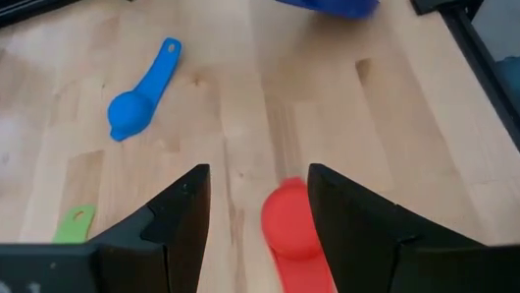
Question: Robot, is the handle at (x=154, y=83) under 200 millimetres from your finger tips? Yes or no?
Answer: No

